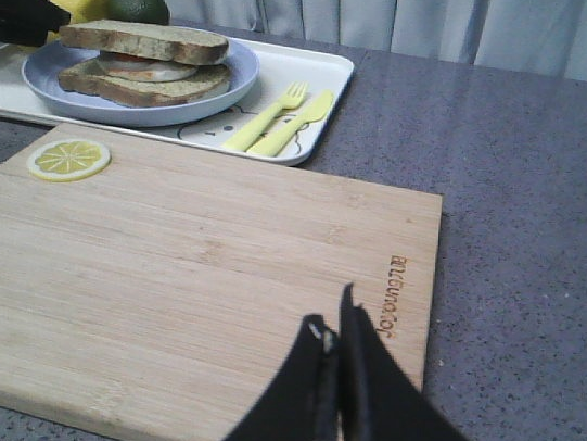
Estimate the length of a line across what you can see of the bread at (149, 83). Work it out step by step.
True size: about 16.0 cm
Opposite edges: (58, 80), (227, 87)
Apparent size = sqrt((227 - 58)^2 + (87 - 80)^2) = 169 px
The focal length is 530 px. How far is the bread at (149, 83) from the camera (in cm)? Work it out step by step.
Depth = focal length * true size / apparent size = 530 * 16.0 / 169 = 50.2 cm
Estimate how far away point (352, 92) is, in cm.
60.6
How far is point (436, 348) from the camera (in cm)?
31.4
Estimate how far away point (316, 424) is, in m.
0.07
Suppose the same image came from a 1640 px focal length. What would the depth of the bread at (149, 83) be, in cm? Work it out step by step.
Depth = focal length * true size / apparent size = 1640 * 16.0 / 169 = 155.3 cm
